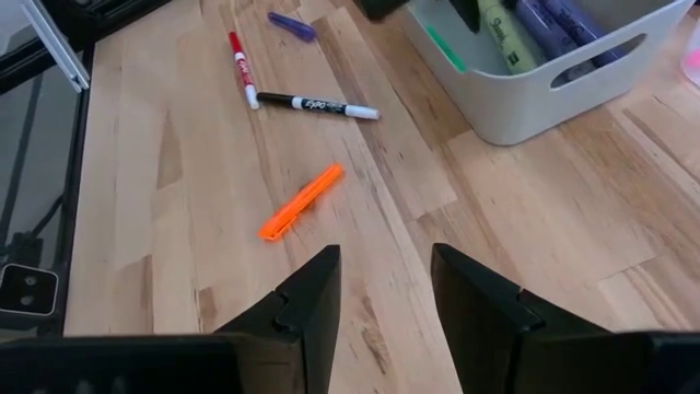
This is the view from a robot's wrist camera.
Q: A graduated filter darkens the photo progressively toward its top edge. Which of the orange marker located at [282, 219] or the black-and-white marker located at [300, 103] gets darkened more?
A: the black-and-white marker
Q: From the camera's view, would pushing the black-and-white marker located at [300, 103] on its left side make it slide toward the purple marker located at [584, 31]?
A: yes
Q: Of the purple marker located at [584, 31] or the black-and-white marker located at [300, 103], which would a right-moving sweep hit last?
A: the purple marker
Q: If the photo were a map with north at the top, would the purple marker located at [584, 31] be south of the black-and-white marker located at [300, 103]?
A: no
